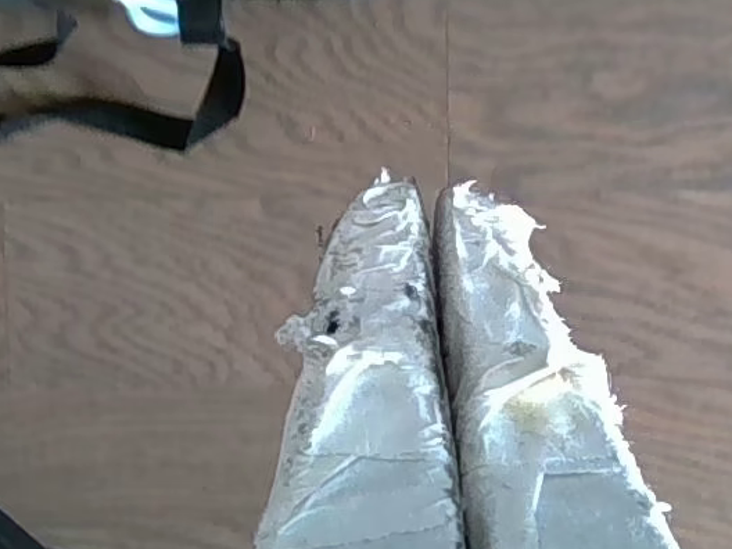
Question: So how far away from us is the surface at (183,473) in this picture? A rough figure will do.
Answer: I'd say 62 centimeters.

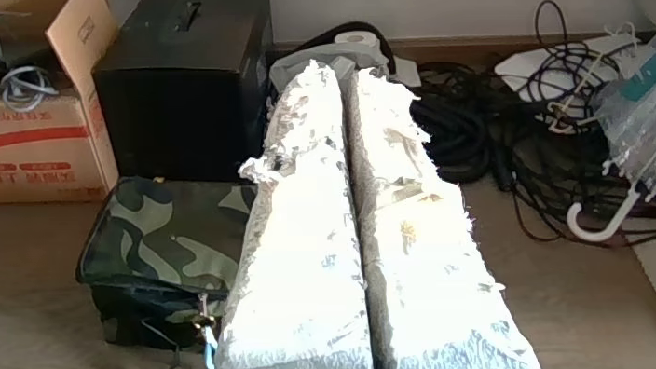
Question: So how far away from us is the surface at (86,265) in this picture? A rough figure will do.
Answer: I'd say 78 centimeters.

